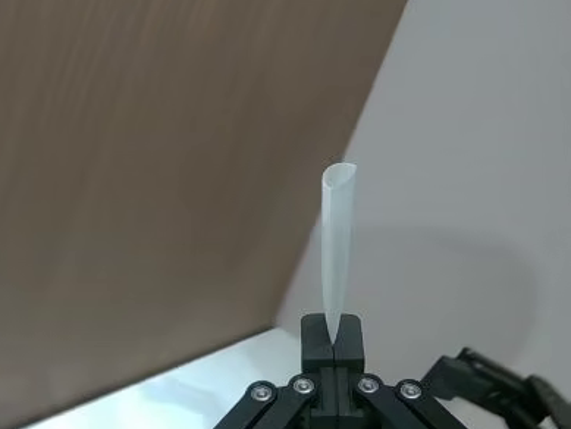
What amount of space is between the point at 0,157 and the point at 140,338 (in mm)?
271

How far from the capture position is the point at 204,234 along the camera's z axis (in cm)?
58.5

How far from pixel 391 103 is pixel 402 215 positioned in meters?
0.150

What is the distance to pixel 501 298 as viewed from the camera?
721 mm

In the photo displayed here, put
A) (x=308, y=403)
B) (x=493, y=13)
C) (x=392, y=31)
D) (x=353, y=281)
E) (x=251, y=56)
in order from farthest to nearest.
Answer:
(x=353, y=281) > (x=392, y=31) > (x=493, y=13) > (x=251, y=56) > (x=308, y=403)

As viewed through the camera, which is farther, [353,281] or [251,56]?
[353,281]

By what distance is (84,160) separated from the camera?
40.3cm

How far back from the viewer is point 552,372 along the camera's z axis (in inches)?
27.52

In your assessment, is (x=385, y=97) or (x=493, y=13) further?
(x=385, y=97)

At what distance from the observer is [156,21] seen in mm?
402

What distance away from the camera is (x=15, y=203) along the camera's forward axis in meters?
0.370

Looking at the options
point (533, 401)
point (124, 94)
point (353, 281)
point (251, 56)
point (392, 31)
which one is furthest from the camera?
point (353, 281)

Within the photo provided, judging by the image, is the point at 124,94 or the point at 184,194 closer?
the point at 124,94

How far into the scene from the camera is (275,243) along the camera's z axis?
29.06 inches

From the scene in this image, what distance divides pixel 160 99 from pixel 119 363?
263mm

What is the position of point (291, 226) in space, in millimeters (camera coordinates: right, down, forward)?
(8, 16, 762)

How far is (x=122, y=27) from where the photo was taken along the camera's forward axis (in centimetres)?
38.0

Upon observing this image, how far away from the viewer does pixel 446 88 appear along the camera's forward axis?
73.4 cm

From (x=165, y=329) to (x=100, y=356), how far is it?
8.7 centimetres

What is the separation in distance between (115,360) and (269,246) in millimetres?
249

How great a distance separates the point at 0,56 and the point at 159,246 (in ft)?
0.794

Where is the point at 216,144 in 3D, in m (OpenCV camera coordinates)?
(-0.063, -0.064, 0.532)

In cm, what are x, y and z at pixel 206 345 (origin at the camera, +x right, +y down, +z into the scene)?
(-9.5, 15.7, 70.0)
